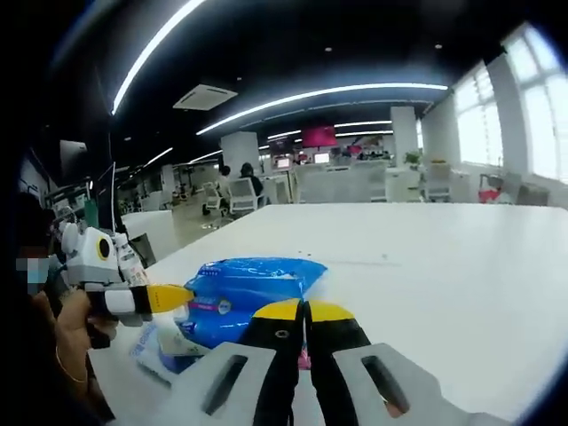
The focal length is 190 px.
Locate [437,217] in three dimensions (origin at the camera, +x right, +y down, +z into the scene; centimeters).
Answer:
(54.7, 0.6, 62.6)

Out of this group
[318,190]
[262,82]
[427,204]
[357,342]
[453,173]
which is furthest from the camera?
[262,82]

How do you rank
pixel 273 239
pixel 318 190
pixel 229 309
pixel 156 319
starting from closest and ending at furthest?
pixel 229 309 < pixel 156 319 < pixel 273 239 < pixel 318 190

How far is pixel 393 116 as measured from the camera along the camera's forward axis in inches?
177.06

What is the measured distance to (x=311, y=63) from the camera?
2.34 meters

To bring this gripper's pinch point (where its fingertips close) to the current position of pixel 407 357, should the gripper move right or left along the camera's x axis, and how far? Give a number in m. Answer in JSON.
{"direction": "right", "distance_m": 0.131}

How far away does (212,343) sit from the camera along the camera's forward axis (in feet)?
0.44

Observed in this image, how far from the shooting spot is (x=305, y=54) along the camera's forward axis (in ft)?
6.77

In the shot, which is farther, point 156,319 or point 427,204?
point 427,204

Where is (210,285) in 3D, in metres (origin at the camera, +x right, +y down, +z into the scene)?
(-0.092, 0.069, 0.164)

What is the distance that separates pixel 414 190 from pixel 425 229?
2.63 m

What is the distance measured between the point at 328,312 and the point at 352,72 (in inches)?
151.60

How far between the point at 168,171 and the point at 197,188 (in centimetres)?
110.3

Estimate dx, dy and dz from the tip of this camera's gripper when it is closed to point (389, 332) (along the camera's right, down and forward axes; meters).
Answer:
(0.120, 0.121, 0.097)

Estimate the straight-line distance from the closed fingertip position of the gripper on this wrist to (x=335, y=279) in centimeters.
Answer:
28.0

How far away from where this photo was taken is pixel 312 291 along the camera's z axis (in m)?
0.36

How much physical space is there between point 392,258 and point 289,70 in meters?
3.38

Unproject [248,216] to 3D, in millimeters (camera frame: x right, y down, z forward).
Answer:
(-298, -2, 1009)

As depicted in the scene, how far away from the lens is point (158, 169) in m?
4.33

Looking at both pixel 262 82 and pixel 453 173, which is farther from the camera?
pixel 262 82

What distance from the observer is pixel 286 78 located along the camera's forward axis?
2793mm

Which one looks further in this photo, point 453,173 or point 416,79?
point 416,79

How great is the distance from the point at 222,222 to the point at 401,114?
560.9cm

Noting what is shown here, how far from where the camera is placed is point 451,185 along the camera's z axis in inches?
89.34

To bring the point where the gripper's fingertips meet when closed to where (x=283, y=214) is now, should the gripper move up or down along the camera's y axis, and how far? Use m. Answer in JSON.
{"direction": "up", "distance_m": 0.066}

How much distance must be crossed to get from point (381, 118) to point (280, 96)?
3.03m

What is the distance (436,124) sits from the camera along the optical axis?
3718 mm
